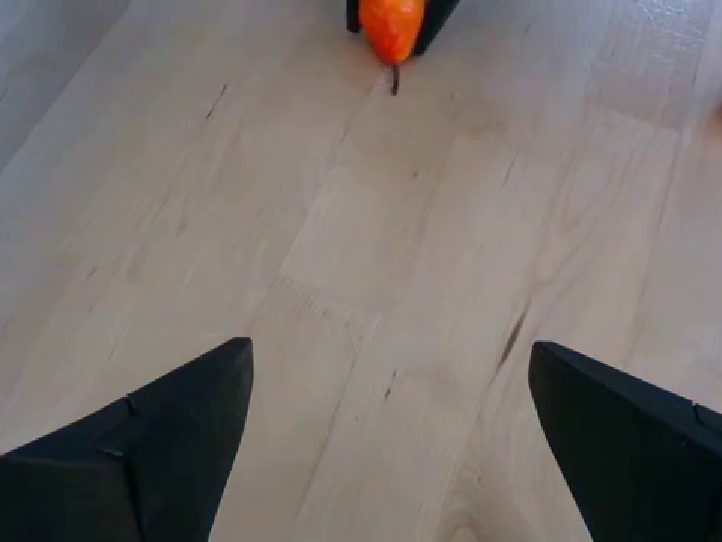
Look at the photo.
[request] which of the point at (2, 122) and the point at (445, 380) does the camera see from farther away
1) the point at (2, 122)
2) the point at (445, 380)
[reply] 1
[request] What is the true 3D distance from the point at (415, 237) to the point at (539, 142)?
1) 11.5 cm
2) 7.5 cm
[reply] 2
[request] The point at (539, 142) is further than the point at (527, 441) by how much?
1) 2.2 cm
2) 9.2 cm
3) 4.5 cm
[reply] 3
[request] Can you tell how far the point at (415, 237) is from the camera?
1) 44.1 cm
2) 20.8 cm
[reply] 2
[request] Estimate the camera's range to the point at (658, 265).
1) 40.2 cm
2) 20.5 cm
3) 79.1 cm
[reply] 2
[request] How far is the point at (549, 127) from me, looking through this camera?
1) 36.4 cm
2) 22.8 cm
[reply] 2
